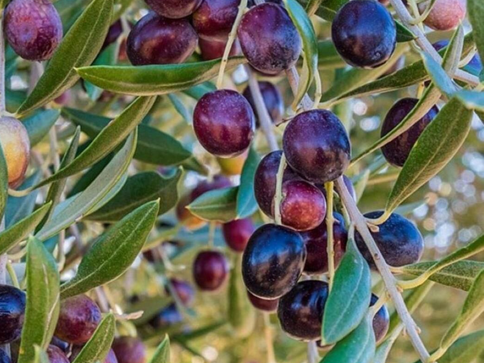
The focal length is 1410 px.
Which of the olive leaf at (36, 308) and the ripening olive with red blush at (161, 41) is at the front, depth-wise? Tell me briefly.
Going with the olive leaf.
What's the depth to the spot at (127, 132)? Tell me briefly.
Approximately 41.7cm.
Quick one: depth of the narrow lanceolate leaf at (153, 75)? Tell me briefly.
Somewhere near 40.1cm.
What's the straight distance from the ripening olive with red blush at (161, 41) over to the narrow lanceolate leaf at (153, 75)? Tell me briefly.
My estimate is 3.6cm.
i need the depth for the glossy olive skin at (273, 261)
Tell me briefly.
39.8cm or so.
